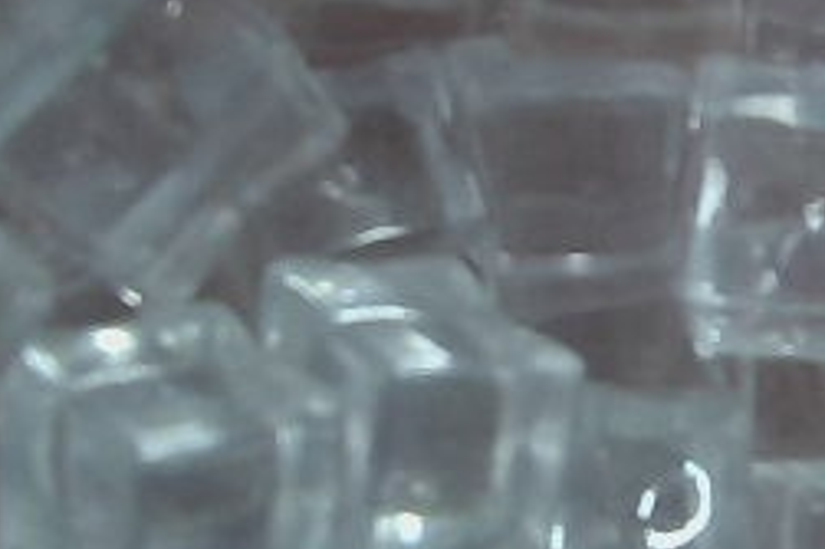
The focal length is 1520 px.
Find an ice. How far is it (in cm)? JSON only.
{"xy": [800, 152], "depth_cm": 14.5}
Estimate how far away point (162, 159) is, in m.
0.126
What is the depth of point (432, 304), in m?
0.135
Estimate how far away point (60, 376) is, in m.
0.119
